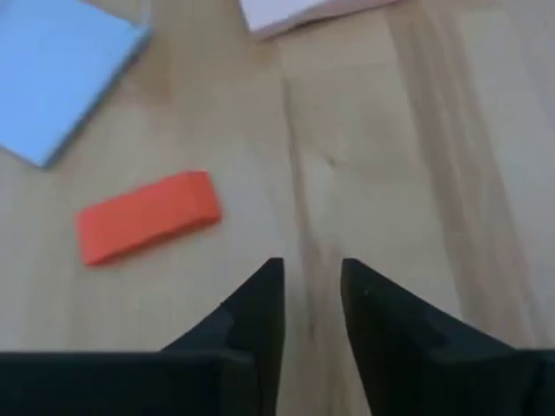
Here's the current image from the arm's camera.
<question>Looking from the camera, on which side of the orange-red eraser would you find the blue notepad, right or left?</question>
<answer>Left.</answer>
<question>Turned upside down by a half turn, would the image show the orange-red eraser in its left half?</question>
<answer>No.</answer>
<question>After the wrist spins the camera 360 degrees about its viewing axis, where does the blue notepad appear, right or left?</question>
<answer>Left.</answer>
